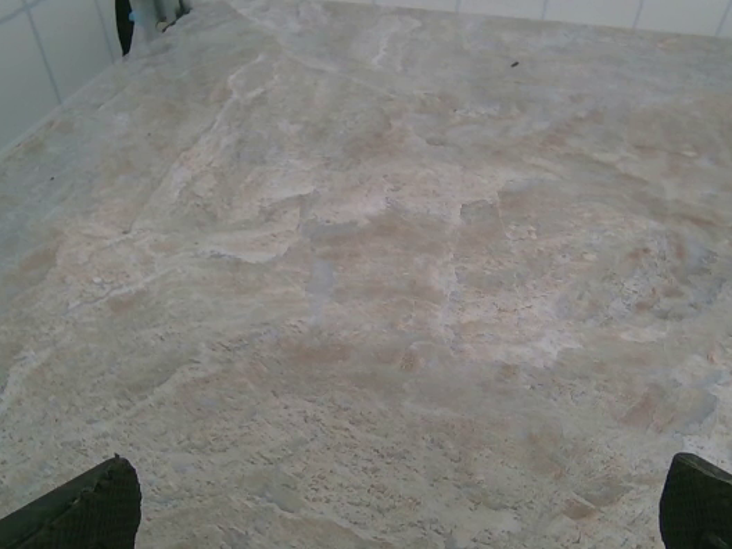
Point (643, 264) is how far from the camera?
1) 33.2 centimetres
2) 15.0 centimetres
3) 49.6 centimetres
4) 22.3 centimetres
4)
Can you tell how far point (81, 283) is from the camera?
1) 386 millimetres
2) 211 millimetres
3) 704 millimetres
2)
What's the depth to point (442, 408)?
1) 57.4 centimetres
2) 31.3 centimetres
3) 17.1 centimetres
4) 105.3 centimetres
3)
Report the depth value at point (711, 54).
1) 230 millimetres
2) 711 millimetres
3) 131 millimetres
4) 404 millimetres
4)
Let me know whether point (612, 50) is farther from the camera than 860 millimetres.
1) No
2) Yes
1)
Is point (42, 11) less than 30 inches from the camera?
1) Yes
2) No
1)
